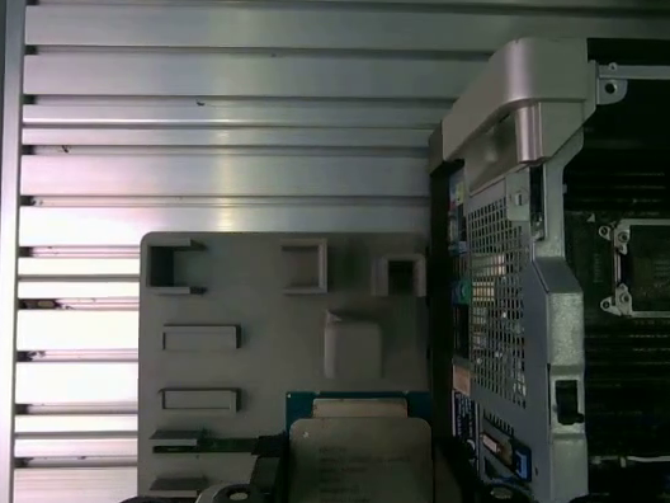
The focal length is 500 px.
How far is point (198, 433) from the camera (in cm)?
36.6
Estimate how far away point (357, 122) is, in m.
0.396
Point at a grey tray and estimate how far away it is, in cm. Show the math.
Pixel: (231, 371)
Edge pixels: (138, 364), (427, 360)
Apparent span = √((427 − 138)² + (364 − 360)²) = 289 px
Real span ≈ 21.8 cm
Distance from the camera = focal length × real span / apparent span = 500 × 21.8 / 289 = 37.7 cm
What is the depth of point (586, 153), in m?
0.385
